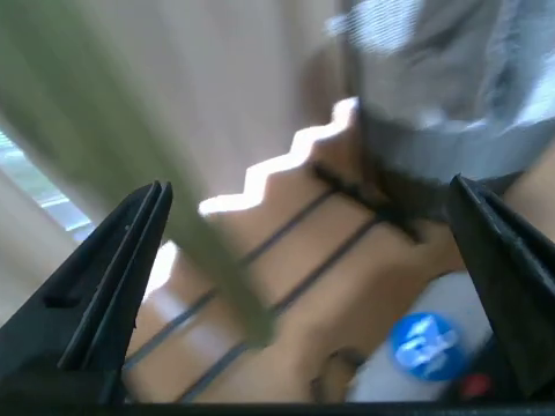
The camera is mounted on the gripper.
Tell me how much more distant the surface at 405,96 is than the surface at 493,43. Tell me briefly. Answer: 15 centimetres more distance.
Give an estimate of the distance between the surface at 317,108 and the surface at 404,281. Tell me briefly. Answer: Around 54 centimetres.
closest to cam between the surface at 263,69 and the surface at 467,101? Tell me briefly. Answer: The surface at 467,101 is in front.
Figure out whether the surface at 404,281 or the surface at 317,108 is nearer the camera. Tell me briefly. Answer: Pretty sure it's the surface at 404,281.
Guess how far the surface at 339,183 is from the lens. Tell me briefly. Answer: Around 112 centimetres.
